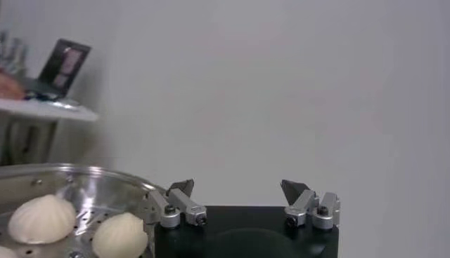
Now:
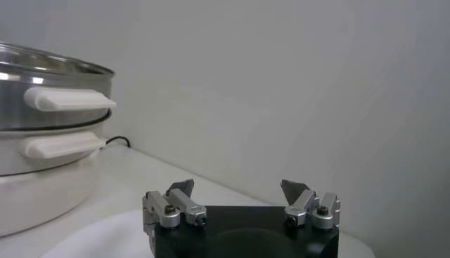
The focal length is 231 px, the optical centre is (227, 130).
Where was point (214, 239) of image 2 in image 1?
on the gripper
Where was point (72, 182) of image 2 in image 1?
out of view
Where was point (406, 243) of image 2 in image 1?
out of view
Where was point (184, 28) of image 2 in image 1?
[287, 151]
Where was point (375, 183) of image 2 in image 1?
out of view
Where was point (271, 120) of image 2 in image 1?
out of view
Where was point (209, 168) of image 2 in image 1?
out of view
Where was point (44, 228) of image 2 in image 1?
out of view
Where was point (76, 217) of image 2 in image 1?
out of view
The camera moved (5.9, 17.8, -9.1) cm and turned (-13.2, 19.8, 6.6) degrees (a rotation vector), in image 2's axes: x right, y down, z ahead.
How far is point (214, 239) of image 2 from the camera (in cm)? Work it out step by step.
Match in image 1: it moves with the camera, so can't triangulate
Estimated depth ~ 12.9 cm
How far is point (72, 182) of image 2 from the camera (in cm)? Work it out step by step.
Match in image 1: out of view, so can't triangulate
Estimated depth ~ 32.9 cm
